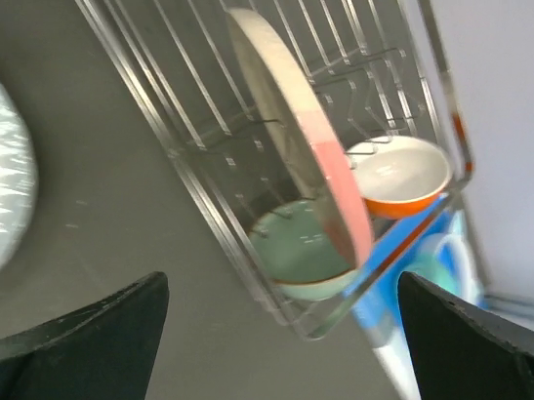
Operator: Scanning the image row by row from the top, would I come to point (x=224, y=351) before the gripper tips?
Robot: No
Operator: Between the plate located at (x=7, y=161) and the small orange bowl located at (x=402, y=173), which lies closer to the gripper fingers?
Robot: The plate
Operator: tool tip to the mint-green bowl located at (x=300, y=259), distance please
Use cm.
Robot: 20.9 cm
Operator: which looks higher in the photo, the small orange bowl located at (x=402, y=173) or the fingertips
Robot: The small orange bowl located at (x=402, y=173)
